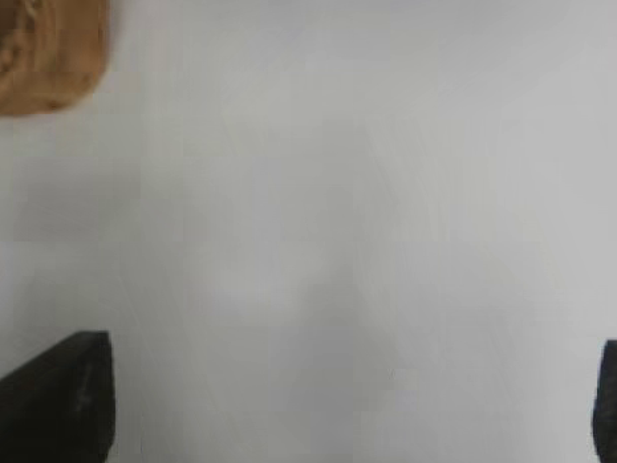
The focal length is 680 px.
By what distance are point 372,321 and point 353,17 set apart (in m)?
0.15

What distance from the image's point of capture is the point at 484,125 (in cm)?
33.1

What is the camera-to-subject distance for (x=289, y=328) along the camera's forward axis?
0.33 m

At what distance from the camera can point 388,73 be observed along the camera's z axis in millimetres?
338

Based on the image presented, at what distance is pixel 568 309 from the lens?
0.32 m

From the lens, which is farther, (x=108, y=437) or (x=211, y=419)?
(x=211, y=419)

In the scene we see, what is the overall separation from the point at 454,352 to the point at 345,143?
0.11 metres

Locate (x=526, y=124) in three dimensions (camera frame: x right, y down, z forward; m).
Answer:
(0.107, -0.053, 0.328)

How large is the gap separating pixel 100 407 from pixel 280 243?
0.719 ft

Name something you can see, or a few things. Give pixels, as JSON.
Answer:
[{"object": "basket", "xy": [28, 49]}]

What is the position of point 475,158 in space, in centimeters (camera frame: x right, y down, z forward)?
(8.2, -3.6, 33.0)

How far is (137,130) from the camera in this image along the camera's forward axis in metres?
0.35

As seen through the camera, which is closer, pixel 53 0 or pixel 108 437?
pixel 108 437

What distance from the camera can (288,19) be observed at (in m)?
0.34

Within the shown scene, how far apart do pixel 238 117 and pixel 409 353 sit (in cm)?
14.4

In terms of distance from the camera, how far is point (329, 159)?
1.108 ft

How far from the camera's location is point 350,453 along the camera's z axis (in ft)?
1.05
